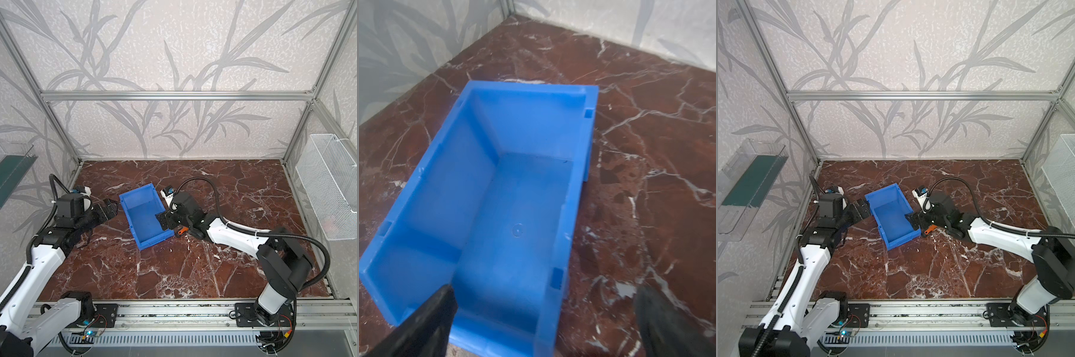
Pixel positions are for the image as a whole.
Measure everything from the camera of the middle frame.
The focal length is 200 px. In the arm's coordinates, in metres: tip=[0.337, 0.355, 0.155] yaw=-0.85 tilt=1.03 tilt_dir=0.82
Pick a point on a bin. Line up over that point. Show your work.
Bin: pixel (512, 201)
Going straight down, the gripper lands at: (550, 297)
Offset right in the picture ≈ -0.063 m
Offset up in the picture ≈ 0.114 m
Picture right, in the arm's axes = (cos(yaw), sin(yaw)) = (cos(-0.85), sin(-0.85)) = (0.660, -0.751)
Picture up, in the arm's axes = (-sin(yaw), cos(yaw)) = (0.751, 0.660)
Move = offset right * picture right + offset up * picture up = -0.063 * (0.660, -0.751) + 0.114 * (0.751, 0.660) = (0.044, 0.123) m
Goal = tip + move = (0.337, 0.355) + (0.044, 0.123) = (0.381, 0.478) m
Distance to move = sqrt(0.044^2 + 0.123^2) = 0.131 m
Already lined up (within 0.02 m)? 0.131 >= 0.02, so no
